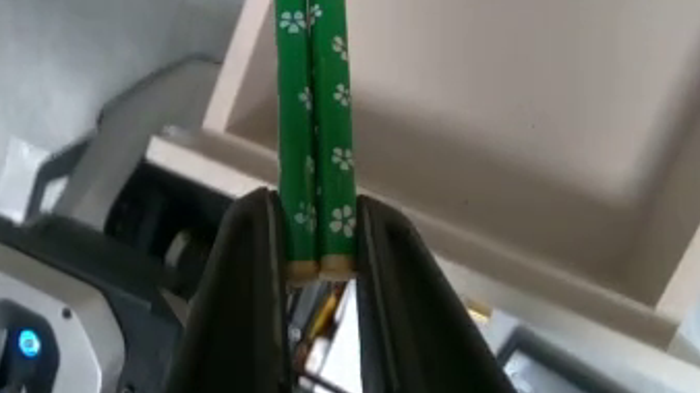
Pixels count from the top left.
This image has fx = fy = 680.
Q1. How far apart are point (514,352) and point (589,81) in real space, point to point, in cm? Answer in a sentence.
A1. The direct distance between point (514,352) and point (589,81) works out to 46.9 centimetres.

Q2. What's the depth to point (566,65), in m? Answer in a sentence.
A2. Point (566,65) appears at a camera distance of 0.600 metres.

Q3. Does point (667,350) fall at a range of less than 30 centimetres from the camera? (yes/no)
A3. No

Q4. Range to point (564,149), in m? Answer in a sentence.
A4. Point (564,149) lies at roughly 0.601 metres from the camera.

